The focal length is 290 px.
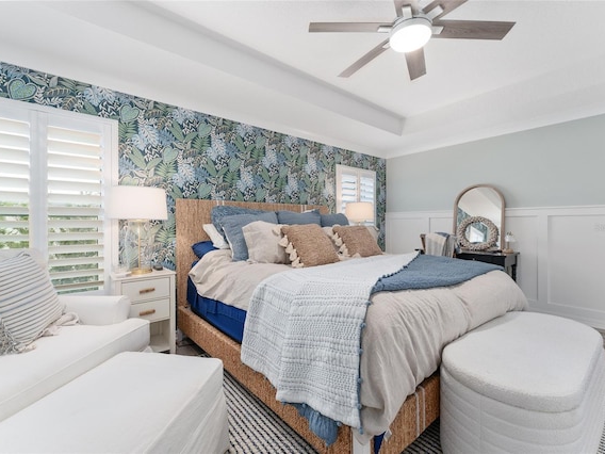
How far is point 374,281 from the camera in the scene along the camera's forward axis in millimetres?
1444

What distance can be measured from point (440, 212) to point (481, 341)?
3375 mm

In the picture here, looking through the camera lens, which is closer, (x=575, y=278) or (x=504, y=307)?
(x=504, y=307)

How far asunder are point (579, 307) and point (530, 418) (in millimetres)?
3160

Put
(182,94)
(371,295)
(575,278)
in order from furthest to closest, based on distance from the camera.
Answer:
(575,278), (182,94), (371,295)

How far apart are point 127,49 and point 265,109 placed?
4.63 feet

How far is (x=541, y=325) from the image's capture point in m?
1.70

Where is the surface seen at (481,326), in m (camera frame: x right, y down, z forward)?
(1.05, 0.58, 1.72)

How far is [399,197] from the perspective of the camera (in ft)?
16.7

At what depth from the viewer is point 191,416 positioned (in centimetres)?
107

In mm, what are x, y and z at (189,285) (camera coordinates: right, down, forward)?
(-1079, 549, 2666)

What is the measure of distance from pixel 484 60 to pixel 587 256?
2.46 metres

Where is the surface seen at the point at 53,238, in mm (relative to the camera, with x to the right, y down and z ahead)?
(-1917, 86, 2127)

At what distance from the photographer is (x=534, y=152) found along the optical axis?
367 cm

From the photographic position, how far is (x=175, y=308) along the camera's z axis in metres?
2.47

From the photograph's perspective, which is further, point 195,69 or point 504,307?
point 195,69

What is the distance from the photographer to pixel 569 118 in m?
3.41

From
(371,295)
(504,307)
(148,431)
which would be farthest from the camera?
(504,307)

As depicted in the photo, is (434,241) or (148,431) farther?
(434,241)

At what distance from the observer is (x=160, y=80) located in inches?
96.9

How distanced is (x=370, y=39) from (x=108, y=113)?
230 cm

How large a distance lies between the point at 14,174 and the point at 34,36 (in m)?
0.95

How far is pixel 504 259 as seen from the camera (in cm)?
344
